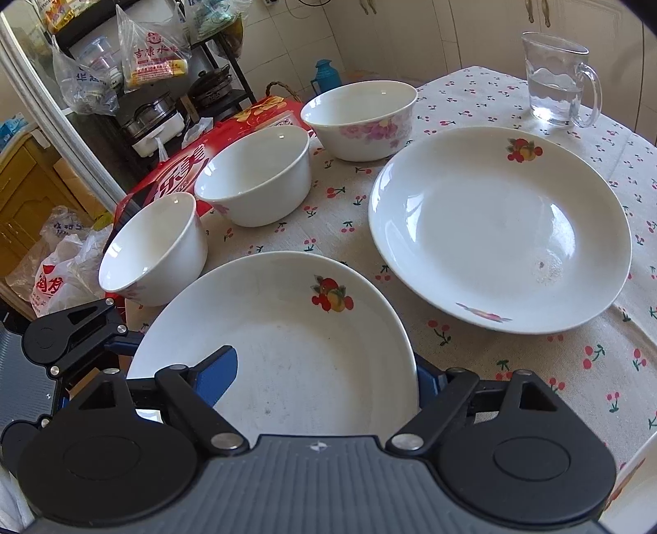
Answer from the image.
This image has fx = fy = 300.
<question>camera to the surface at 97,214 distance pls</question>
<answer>It's about 102.4 centimeters away.</answer>
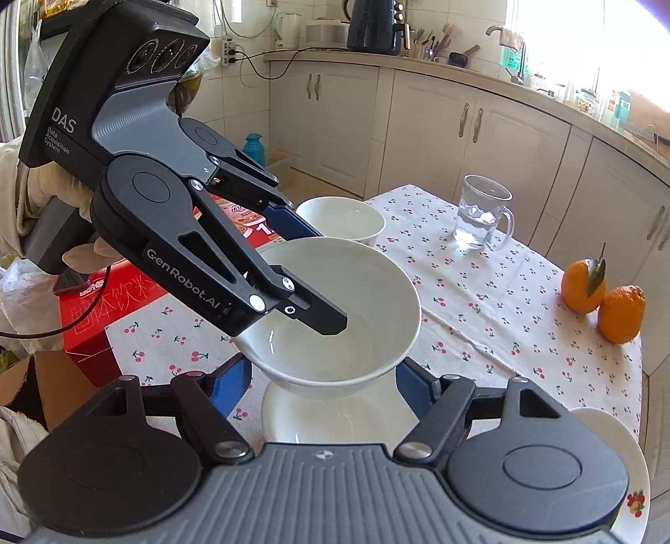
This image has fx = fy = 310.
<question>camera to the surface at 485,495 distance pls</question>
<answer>It's about 3.8 centimeters away.</answer>
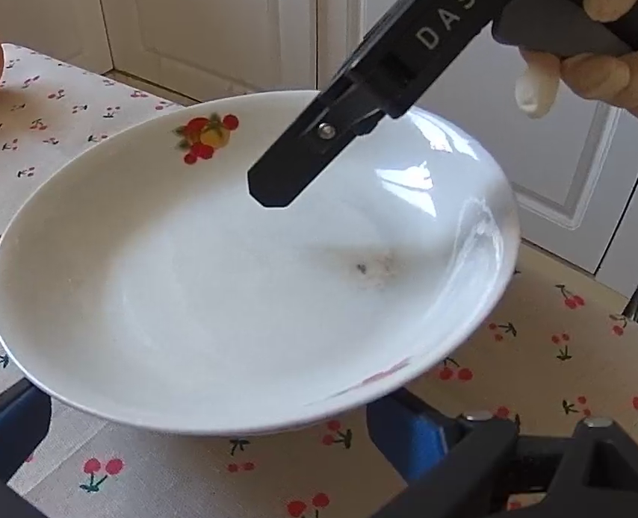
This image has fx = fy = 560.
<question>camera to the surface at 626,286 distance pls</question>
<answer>It's about 84.7 centimeters away.</answer>
